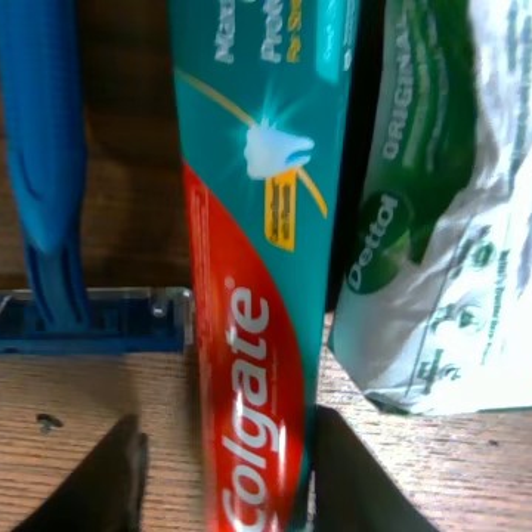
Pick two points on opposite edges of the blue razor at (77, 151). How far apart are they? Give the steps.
Real size ≈ 5.2 cm
Edge pixels: (77, 40), (77, 352)
Size in pixels = 352 − 40 = 312 px
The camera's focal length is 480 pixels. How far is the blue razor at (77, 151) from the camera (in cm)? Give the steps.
Distance = focal length × real size ÷ size in pixels = 480 × 5.2 ÷ 312 = 8.0 cm
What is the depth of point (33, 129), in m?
0.070
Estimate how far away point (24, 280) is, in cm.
9.4
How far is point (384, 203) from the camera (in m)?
0.070
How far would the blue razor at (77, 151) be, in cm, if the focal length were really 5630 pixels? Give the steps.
Distance = focal length × real size ÷ size in pixels = 5630 × 5.2 ÷ 312 = 93.8 cm
